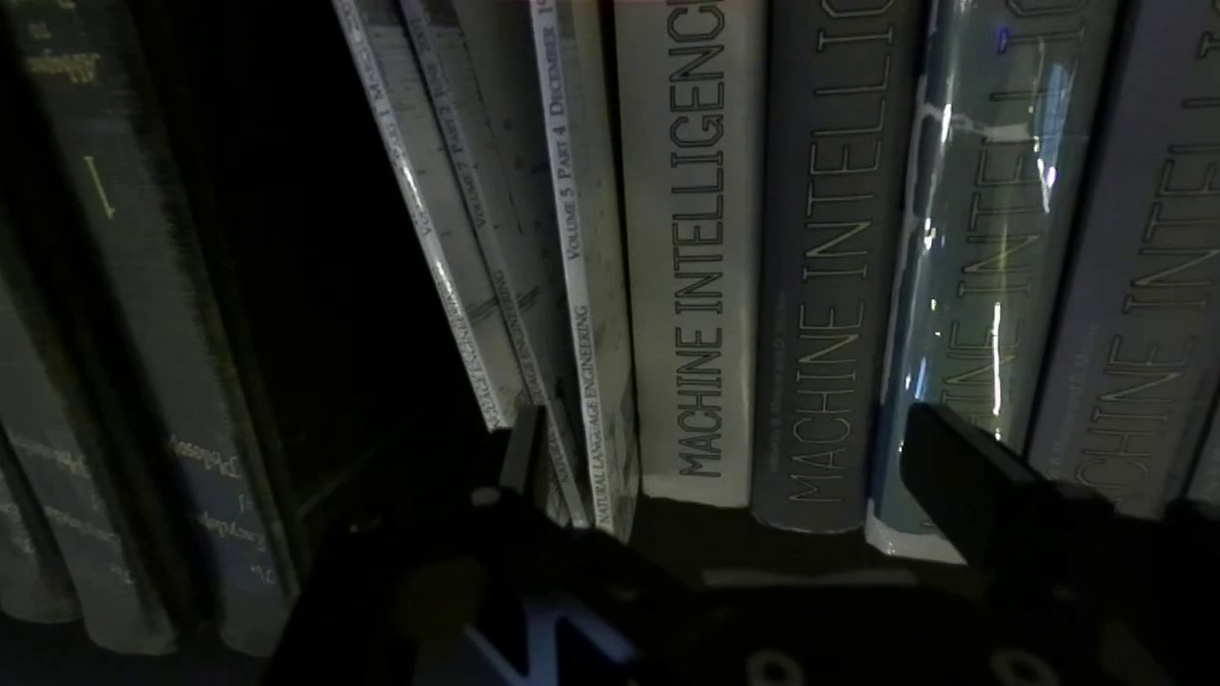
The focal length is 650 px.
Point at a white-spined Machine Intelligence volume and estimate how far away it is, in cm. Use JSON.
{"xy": [694, 286], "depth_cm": 20.8}
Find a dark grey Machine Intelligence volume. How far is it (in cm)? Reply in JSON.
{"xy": [830, 286], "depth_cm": 19.5}
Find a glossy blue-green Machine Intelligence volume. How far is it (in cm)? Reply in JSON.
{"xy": [982, 286], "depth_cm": 18.5}
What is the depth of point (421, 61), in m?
0.164
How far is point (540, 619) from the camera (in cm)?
9.0
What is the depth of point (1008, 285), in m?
0.184
